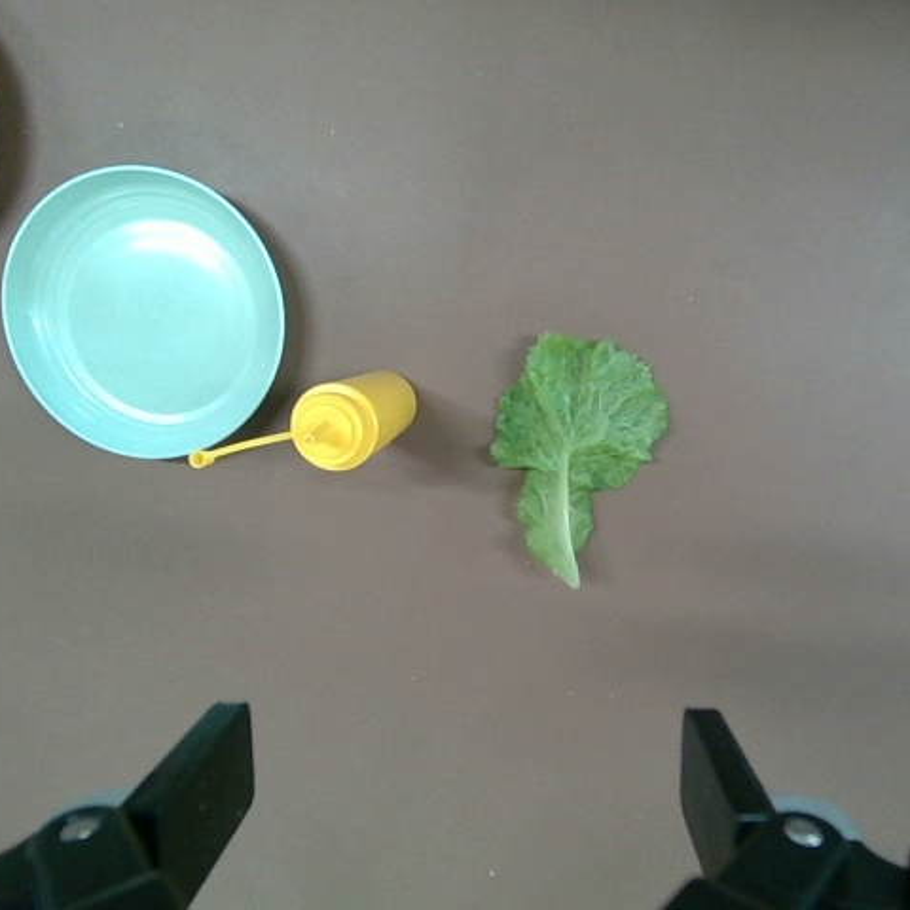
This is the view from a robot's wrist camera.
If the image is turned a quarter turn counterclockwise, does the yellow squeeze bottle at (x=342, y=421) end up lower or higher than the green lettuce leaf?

lower

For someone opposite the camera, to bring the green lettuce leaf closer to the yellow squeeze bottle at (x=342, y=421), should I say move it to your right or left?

right

